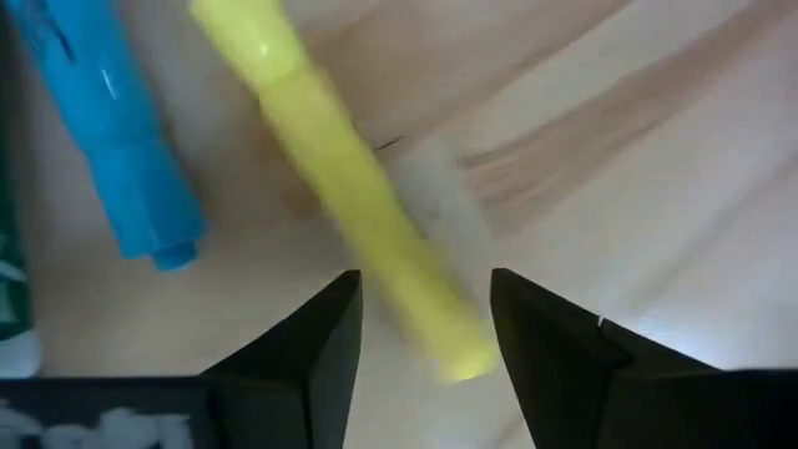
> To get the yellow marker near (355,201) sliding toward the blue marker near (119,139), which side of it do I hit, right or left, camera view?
right
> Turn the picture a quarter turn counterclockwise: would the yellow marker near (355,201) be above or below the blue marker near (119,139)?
above
